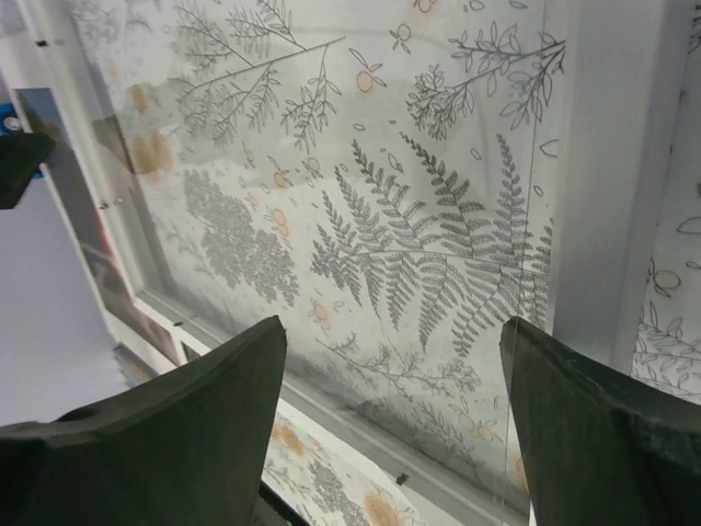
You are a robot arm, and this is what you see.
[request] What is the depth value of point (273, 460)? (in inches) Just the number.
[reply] 17.9
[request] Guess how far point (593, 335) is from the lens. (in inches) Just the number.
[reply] 5.3
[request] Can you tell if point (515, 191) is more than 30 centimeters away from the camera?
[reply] No.
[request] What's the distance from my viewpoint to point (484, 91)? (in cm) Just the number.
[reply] 15.1
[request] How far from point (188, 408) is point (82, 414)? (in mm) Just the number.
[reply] 16
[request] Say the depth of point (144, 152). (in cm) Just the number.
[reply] 38.9
